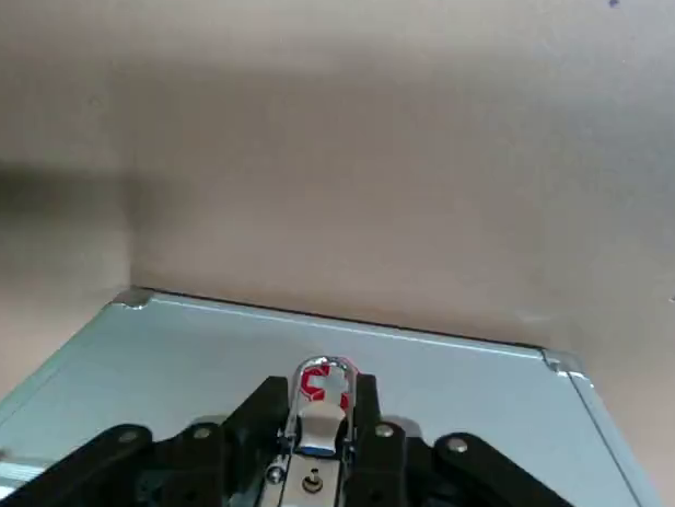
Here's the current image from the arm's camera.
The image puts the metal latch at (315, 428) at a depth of 0.140 metres.
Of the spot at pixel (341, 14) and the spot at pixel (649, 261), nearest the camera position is the spot at pixel (341, 14).
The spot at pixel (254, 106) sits 0.189 metres from the camera.
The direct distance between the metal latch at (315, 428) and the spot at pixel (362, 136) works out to 0.122 metres.
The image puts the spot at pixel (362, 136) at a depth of 0.189 metres.
